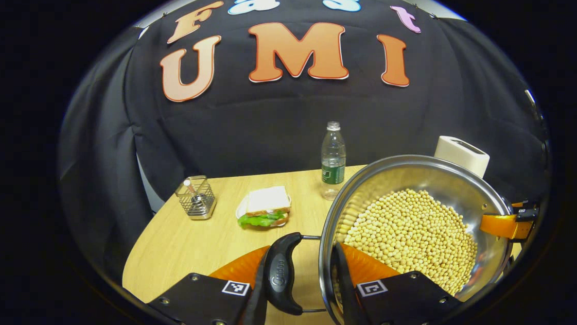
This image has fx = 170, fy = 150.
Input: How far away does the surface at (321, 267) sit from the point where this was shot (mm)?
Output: 95 mm.
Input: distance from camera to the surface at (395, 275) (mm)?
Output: 62 mm.
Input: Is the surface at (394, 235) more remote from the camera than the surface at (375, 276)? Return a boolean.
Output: True
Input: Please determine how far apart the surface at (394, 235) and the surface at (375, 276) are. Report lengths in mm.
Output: 100 mm.
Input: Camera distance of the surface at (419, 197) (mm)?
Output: 172 mm.
